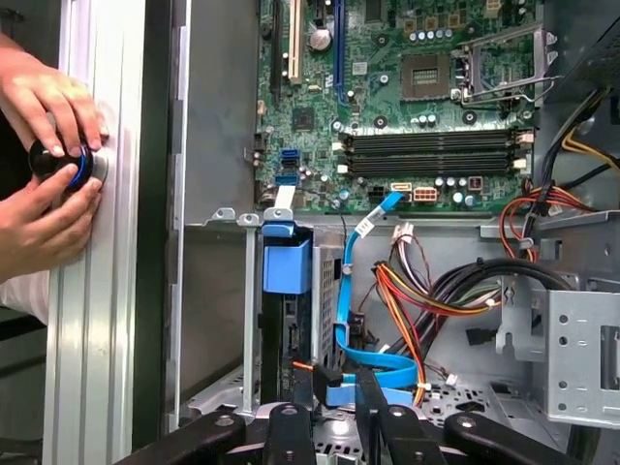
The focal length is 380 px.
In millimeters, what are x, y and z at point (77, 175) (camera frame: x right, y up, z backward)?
(-261, 69, -427)

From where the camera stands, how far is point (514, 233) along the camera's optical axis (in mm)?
305

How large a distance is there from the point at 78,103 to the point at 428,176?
0.377m

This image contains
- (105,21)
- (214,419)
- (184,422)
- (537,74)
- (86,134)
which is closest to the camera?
(214,419)

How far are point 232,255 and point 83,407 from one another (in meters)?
0.292

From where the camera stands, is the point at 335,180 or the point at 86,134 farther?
the point at 86,134

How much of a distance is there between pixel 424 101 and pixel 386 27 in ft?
0.264

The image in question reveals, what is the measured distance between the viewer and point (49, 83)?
1.309 ft

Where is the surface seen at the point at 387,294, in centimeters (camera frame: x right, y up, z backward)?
(5.9, -4.4, -29.3)

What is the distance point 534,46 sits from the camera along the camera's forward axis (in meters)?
0.300

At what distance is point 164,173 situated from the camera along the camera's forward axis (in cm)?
22.5

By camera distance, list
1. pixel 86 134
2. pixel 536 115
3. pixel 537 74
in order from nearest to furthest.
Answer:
pixel 537 74 → pixel 536 115 → pixel 86 134

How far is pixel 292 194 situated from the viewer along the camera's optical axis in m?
0.311

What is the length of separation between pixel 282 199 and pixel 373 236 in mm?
100

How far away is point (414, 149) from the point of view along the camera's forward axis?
1.110 feet

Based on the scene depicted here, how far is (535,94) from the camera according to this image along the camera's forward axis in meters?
0.305

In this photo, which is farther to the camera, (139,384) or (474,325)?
(474,325)

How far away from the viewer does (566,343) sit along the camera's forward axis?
0.179 meters

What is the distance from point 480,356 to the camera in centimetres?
33.9

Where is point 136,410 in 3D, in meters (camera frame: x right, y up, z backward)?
(-0.103, -0.102, -0.225)

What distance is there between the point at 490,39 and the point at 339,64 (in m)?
0.130

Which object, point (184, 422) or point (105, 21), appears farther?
point (105, 21)

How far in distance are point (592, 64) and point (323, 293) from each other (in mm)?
239
